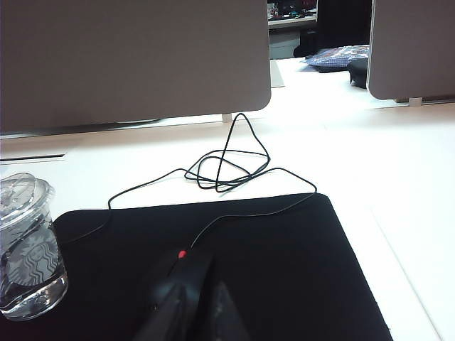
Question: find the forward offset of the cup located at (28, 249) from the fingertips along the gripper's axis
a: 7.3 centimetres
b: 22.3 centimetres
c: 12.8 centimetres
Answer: c

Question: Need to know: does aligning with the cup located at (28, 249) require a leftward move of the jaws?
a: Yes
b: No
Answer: a

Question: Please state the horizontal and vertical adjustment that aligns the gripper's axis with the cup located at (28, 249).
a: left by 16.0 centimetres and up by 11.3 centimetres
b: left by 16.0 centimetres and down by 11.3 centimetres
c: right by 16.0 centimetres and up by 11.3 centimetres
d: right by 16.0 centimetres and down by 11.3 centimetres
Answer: b

